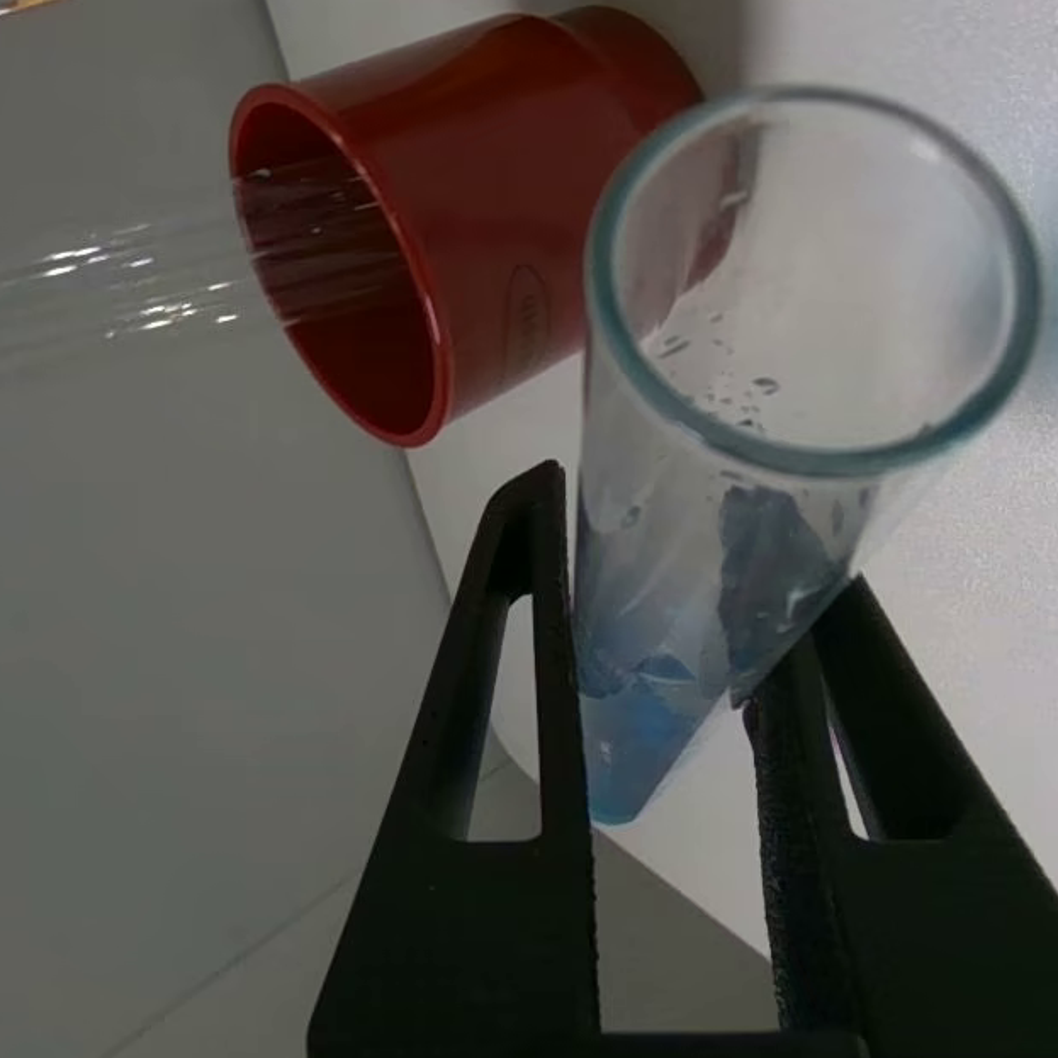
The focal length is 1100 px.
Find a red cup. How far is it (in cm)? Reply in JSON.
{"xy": [484, 123], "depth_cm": 21.9}
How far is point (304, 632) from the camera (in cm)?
49.6
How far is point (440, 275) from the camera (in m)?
0.21
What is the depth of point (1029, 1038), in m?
0.07
